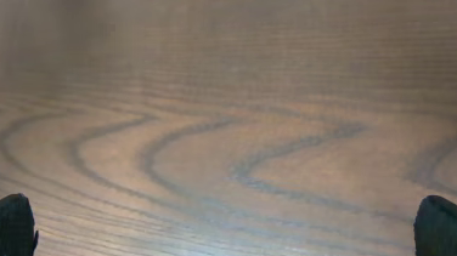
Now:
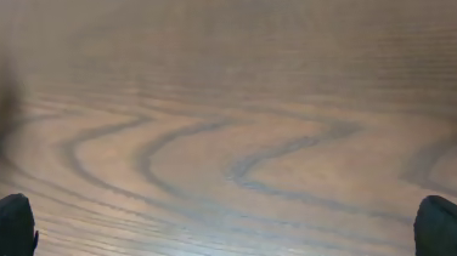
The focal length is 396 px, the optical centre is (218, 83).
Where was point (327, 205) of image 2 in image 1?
[331, 205]
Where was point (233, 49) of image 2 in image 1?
[237, 48]
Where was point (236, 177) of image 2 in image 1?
[240, 176]
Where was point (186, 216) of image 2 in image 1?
[190, 215]
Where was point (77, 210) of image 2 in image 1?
[81, 208]
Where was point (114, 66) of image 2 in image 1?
[118, 65]
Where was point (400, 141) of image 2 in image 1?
[404, 141]
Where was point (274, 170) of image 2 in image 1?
[277, 169]
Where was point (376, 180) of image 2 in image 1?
[380, 180]
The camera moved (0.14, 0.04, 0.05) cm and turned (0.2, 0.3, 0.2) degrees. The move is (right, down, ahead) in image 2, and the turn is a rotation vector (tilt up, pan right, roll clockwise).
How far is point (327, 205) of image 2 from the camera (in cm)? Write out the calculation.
Same point in image 1: (331, 205)
Lens distortion: small
Corrected for the turn = (331, 205) rotated by (-0.2, -0.3, -0.2) degrees = (329, 206)
Disparity in x = 329 − 327 = 2 px, too small to triangulate
Depth ≈ 29.7 cm
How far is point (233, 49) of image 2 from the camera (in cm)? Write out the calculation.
Same point in image 1: (237, 48)
Lens distortion: small
Corrected for the turn = (237, 48) rotated by (-0.2, -0.3, -0.2) degrees = (235, 49)
Disparity in x = 235 − 233 = 2 px, too small to triangulate
Depth ≈ 38.2 cm
